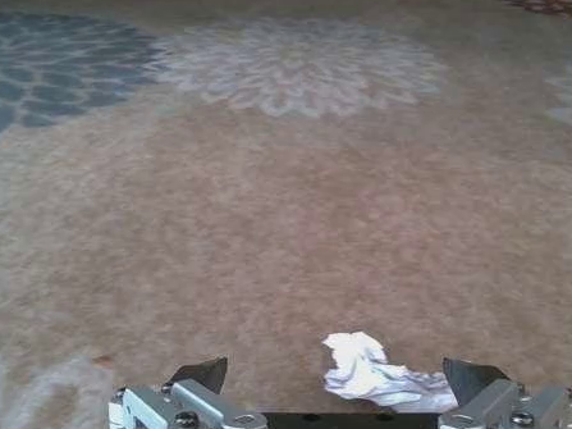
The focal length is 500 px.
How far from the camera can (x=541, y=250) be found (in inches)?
11.86

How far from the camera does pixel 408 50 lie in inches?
24.33

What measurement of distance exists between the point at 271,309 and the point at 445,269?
0.105 metres

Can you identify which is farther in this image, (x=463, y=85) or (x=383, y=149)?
(x=463, y=85)

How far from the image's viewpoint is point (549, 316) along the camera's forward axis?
0.834ft

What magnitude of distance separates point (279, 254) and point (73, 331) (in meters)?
0.117

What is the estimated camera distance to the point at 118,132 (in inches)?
16.69

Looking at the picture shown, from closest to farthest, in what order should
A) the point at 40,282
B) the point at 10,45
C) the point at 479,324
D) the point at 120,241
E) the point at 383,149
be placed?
the point at 479,324
the point at 40,282
the point at 120,241
the point at 383,149
the point at 10,45

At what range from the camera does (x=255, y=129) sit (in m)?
0.430

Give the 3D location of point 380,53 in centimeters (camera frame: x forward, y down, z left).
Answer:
(60.5, -19.1, -11.3)

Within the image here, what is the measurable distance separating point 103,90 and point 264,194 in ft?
0.778

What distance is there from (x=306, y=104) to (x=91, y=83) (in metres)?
0.210

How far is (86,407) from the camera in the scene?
0.691ft

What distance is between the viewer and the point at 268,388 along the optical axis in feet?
0.715

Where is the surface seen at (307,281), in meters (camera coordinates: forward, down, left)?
(0.276, 0.037, -0.012)

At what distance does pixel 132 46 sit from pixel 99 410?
1.584 feet

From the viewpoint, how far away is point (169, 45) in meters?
0.604

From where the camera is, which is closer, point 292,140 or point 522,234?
point 522,234

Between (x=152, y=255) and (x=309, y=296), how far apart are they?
9.6 cm

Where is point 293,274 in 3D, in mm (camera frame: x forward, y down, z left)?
(280, 34, -4)

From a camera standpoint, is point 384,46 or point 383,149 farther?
point 384,46

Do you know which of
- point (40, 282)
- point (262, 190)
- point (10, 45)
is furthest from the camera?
point (10, 45)

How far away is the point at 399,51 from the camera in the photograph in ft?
2.009
